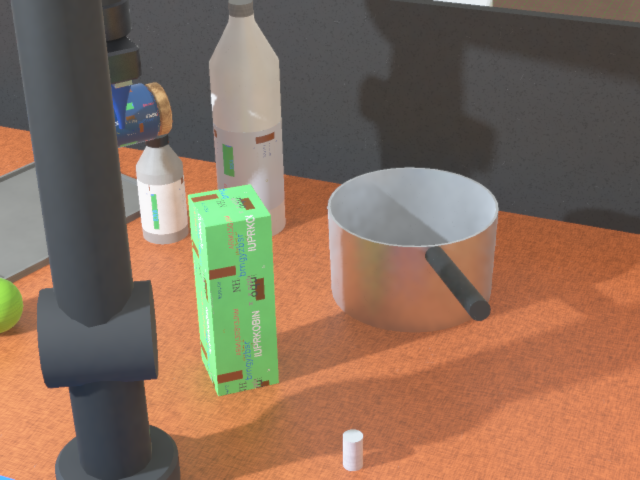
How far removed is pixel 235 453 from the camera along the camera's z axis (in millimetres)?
1166

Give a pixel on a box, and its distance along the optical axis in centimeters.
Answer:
[235, 288], 119.1 centimeters

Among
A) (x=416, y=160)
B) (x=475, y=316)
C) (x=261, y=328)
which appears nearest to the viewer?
(x=475, y=316)

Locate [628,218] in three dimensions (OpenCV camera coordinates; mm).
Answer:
(439, -31, 1664)

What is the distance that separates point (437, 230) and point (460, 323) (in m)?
0.171

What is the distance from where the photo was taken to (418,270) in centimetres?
130.3

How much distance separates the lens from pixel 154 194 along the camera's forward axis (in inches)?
59.13

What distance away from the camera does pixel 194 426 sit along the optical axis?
120.5cm

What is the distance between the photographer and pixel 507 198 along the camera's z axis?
1725 mm

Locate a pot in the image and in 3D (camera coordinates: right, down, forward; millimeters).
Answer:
[410, 272], at (101, 36, 1305)

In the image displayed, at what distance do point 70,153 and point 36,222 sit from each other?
0.692 m

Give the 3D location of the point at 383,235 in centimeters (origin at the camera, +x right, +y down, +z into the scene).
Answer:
(8.1, -0.6, 149.7)

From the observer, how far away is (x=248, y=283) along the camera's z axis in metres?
1.193

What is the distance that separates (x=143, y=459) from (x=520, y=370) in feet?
1.416

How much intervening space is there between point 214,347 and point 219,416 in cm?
7.2

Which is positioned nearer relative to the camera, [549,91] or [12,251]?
[12,251]

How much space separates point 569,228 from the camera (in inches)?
61.12

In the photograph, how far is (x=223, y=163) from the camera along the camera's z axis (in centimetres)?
150.2

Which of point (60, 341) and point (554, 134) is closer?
point (60, 341)
